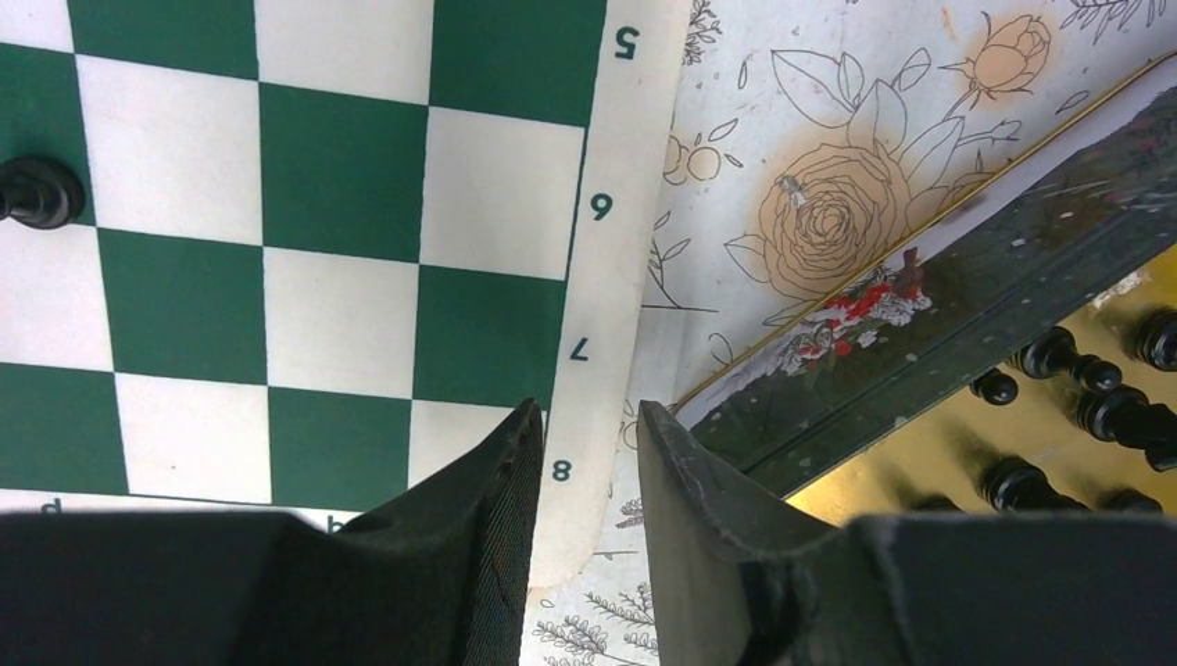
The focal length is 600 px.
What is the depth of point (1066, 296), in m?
0.12
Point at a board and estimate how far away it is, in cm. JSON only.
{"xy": [344, 269], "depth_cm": 14.8}
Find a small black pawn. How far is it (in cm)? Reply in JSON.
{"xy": [42, 194], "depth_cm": 12.9}
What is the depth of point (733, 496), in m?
0.09
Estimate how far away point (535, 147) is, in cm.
14.2
